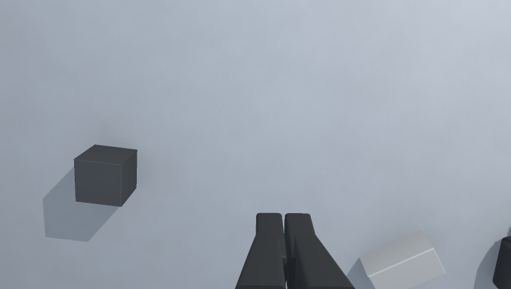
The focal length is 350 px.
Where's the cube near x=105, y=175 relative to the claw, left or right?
left
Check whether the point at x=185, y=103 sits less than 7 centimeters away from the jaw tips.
no
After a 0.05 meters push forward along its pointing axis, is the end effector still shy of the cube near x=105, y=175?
yes
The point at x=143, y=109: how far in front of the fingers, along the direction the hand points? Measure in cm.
around 13.0 centimeters
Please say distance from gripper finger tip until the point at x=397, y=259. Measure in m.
around 0.172 meters
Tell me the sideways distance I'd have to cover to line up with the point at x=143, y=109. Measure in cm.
left: 9.7 centimeters
